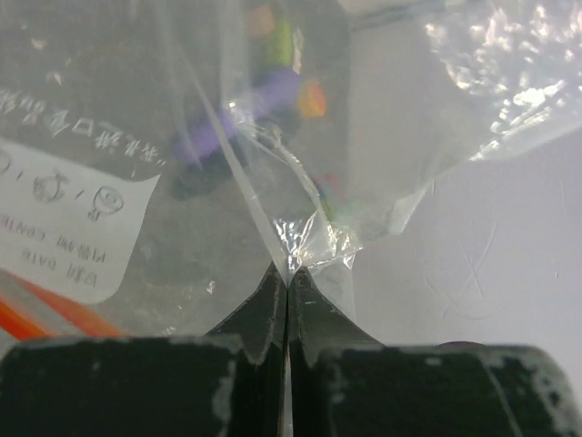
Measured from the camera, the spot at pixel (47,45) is 29.1 cm away.
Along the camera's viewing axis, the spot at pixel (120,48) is 34.5 cm out.
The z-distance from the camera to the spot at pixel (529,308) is 65.2 cm.
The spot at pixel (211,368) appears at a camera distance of 3.3 cm.
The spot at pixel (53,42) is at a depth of 29.5 cm.
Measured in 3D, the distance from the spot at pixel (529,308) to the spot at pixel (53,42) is 73.8 cm.
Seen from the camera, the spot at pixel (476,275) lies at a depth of 69.5 cm.
